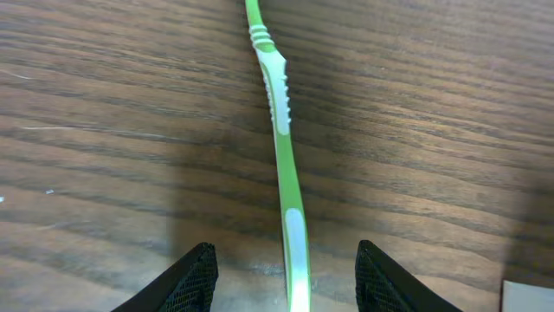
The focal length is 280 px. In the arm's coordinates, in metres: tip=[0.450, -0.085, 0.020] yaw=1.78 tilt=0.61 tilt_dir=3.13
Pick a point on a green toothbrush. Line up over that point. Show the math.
Green toothbrush: at (272, 60)
Spot straight below the gripper: (266, 241)
Offset right in the picture ≈ 0.000 m
Offset up in the picture ≈ 0.080 m
Picture right, in the arm's axes = (cos(yaw), sin(yaw)) = (cos(1.78), sin(1.78)) = (-0.208, 0.978)
Picture up, in the arm's axes = (-sin(yaw), cos(yaw)) = (-0.978, -0.208)
Move = offset right * picture right + offset up * picture up = 0.000 * (-0.208, 0.978) + 0.080 * (-0.978, -0.208) = (-0.078, -0.017) m
Target = tip + move = (0.450, -0.085) + (-0.078, -0.017) = (0.372, -0.102) m
Length of the move = sqrt((-0.078)^2 + (-0.017)^2) = 0.080 m
Already lined up (within 0.02 m)? 0.080 >= 0.02, so no
